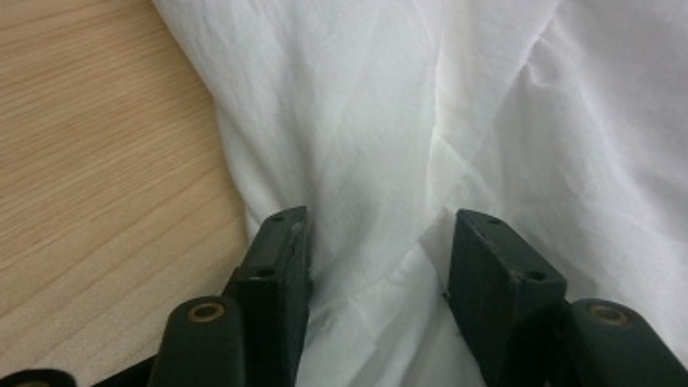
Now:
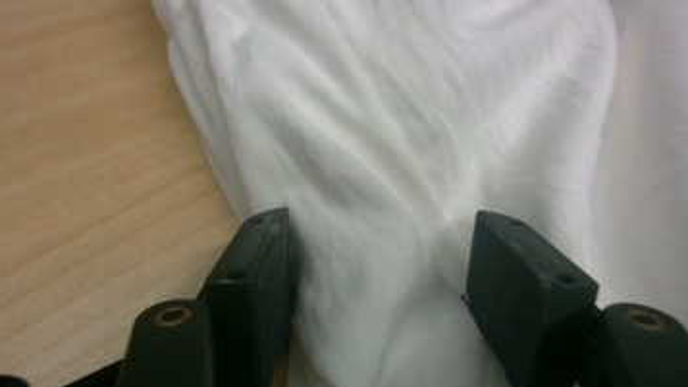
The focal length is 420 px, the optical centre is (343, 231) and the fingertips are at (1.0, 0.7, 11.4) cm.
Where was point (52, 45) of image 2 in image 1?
[70, 42]
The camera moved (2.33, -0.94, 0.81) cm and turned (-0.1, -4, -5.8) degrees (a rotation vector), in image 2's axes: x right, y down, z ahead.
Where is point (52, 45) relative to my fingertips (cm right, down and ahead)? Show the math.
Same point in image 1: (70, 42)
Lens distortion: small
Corrected for the turn = (70, 42) rotated by (0.1, 4, 5.8) degrees = (129, 24)
Disparity in x = 129 - 52 = 77 px
Pixels from centre = 129 - 343 = -214 px
Depth = (focal length * move right - pixels from centre * move ahead) / disparity = (420 * 2.33 - (-214) * 0.81) / 77 = (978.6 - (-173.34)) / 77 = 1151.94 / 77 = 15.0 cm
Right of the camera = (x - centre x) * depth / focal length = (52 - 343) * 15.0 / 420 = -10.4 cm
Down from the camera = (y - centre y) * depth / focal length = (45 - 231) * 15.0 / 420 = -6.6 cm
Offset = (right, down, depth) - fingertips = (-10.4, -6.6, 15.0) - (1.0, 0.7, 11.4) = (-11.4, -7.3, 3.6) cm
Would closing now pinch that exact spot? no
